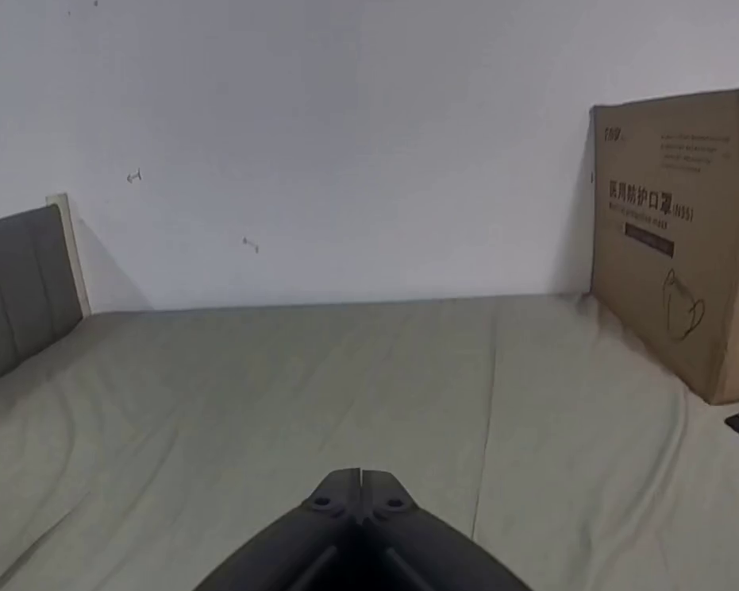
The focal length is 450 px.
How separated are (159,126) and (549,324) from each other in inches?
43.76

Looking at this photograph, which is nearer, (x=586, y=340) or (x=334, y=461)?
(x=334, y=461)

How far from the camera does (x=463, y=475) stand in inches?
20.76

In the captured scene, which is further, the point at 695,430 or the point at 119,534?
the point at 695,430

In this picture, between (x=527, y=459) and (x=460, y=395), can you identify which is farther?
(x=460, y=395)

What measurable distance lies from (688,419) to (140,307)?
1384mm

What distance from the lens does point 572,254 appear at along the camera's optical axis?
1133 millimetres

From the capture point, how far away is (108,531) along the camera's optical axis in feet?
1.42

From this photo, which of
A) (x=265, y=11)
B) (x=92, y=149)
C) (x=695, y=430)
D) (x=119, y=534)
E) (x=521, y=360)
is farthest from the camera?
(x=92, y=149)

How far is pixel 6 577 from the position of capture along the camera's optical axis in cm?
33.2

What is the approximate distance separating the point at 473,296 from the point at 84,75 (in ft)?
4.24

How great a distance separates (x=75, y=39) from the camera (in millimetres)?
1008

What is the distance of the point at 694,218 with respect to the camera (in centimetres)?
64.2

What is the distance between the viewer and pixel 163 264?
3.987 ft

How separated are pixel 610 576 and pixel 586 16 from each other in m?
1.18

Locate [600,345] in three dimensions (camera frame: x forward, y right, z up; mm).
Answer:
(833, 464, -102)

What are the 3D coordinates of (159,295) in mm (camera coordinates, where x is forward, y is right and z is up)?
(1247, -620, -1)

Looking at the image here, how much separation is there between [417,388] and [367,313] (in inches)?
14.87

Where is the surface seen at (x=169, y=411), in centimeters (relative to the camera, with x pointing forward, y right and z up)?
(69.8, -33.5, -19.6)

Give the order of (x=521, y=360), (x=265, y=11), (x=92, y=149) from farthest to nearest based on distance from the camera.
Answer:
(x=92, y=149) → (x=265, y=11) → (x=521, y=360)

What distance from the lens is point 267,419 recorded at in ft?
2.22

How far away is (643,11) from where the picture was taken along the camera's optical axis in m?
0.90

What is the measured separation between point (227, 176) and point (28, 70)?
807 mm
